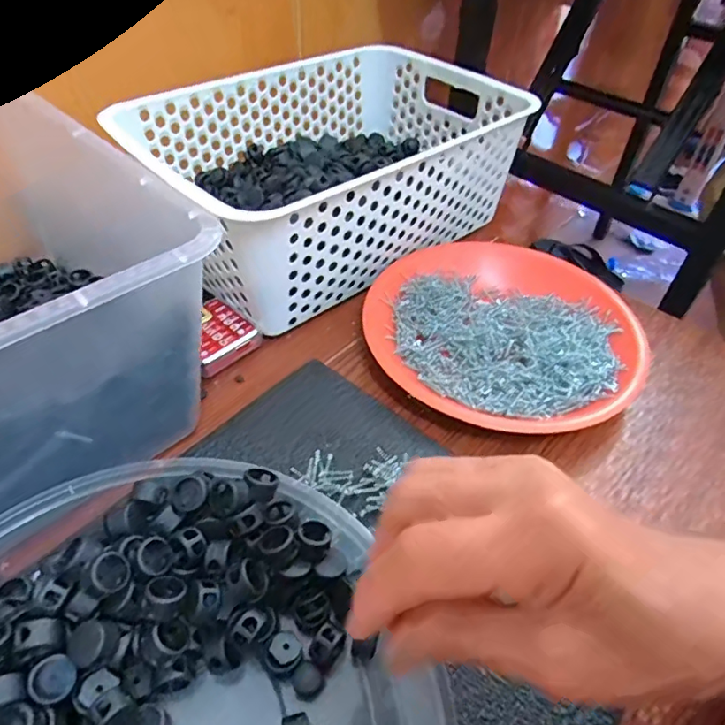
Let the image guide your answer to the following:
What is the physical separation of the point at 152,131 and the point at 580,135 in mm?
1399

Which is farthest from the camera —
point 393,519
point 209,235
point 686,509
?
point 686,509

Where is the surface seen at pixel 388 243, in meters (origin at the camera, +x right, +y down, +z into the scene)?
(0.020, -0.091, 0.414)

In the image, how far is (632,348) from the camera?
37.6 cm

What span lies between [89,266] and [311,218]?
8.88 inches

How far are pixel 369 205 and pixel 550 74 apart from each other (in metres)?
0.42

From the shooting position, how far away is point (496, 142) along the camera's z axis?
431mm

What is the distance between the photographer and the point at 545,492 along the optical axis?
16.4 centimetres

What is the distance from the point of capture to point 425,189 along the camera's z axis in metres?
0.40

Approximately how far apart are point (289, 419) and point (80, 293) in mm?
157

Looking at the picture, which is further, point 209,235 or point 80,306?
point 209,235

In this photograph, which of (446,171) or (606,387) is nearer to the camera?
(606,387)

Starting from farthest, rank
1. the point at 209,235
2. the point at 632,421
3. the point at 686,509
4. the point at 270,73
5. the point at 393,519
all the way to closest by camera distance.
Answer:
1. the point at 270,73
2. the point at 632,421
3. the point at 686,509
4. the point at 209,235
5. the point at 393,519

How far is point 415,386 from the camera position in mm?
348

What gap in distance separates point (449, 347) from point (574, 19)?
45.5cm

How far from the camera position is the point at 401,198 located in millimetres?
388

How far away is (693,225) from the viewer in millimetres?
568

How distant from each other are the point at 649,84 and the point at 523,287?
40.87 inches

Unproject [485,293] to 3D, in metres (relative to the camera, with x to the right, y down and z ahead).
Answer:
(0.102, -0.057, 0.449)

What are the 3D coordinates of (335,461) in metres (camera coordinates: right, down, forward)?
(-0.016, 0.058, 0.319)

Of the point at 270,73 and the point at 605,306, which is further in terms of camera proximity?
the point at 270,73

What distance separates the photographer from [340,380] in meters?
0.37

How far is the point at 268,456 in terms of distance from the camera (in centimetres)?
32.1
